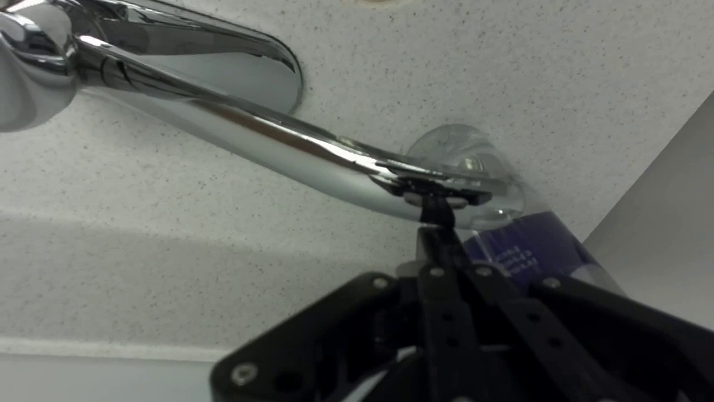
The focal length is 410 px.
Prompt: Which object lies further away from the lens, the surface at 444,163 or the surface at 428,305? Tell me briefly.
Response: Farther: the surface at 444,163

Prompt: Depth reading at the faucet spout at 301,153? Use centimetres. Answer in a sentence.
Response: The camera is 15.3cm from the faucet spout at 301,153.

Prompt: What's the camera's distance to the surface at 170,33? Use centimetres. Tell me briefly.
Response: 22.9cm from the camera.

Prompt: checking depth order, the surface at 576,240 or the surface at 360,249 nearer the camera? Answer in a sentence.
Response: I'd say the surface at 576,240.

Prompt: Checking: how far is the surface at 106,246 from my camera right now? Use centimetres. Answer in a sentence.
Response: That's 29.0cm.

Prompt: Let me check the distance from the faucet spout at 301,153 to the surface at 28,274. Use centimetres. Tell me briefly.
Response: Straight line: 21.9cm.

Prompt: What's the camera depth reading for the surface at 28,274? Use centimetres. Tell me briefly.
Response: Around 25.4cm.

